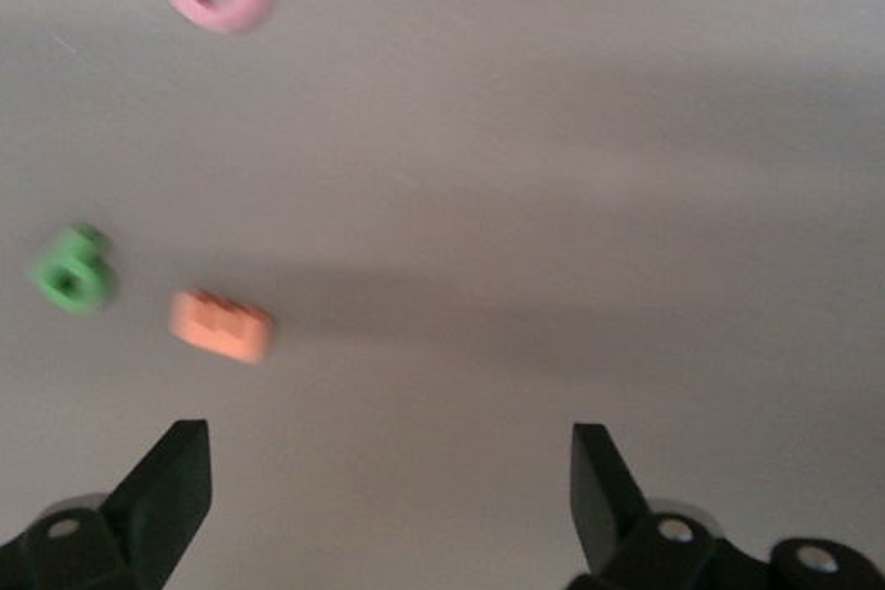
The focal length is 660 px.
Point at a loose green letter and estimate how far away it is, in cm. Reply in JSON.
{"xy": [75, 268], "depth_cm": 25.9}
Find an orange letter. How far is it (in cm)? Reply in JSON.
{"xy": [224, 324], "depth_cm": 26.0}
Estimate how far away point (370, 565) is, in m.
0.29
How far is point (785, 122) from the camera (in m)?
0.23
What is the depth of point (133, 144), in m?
0.25
